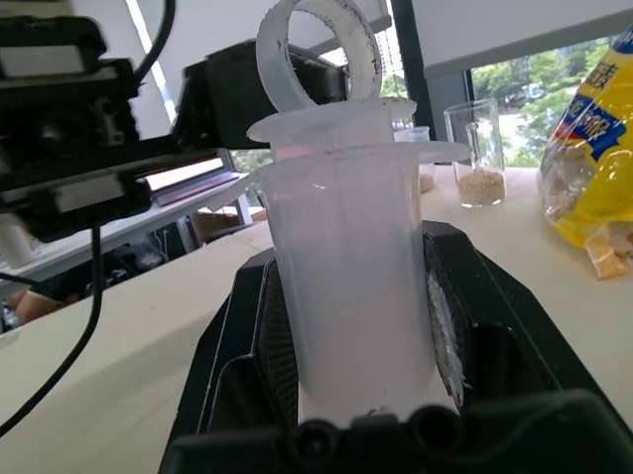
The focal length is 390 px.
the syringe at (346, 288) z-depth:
7.7cm
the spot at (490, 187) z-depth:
48.4cm
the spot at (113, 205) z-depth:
13.8cm
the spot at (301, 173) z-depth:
7.4cm
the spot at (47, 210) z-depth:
12.5cm
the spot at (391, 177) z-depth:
7.5cm
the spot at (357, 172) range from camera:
7.4cm
